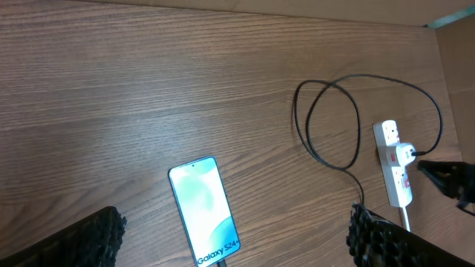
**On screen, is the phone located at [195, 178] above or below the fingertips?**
above

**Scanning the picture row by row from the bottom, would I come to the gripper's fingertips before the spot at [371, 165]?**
yes

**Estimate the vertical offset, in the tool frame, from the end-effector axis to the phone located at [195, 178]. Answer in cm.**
15.0 down

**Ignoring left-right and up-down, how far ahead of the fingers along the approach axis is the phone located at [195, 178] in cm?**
22.9

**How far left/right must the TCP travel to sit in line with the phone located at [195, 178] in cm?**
6.4 left

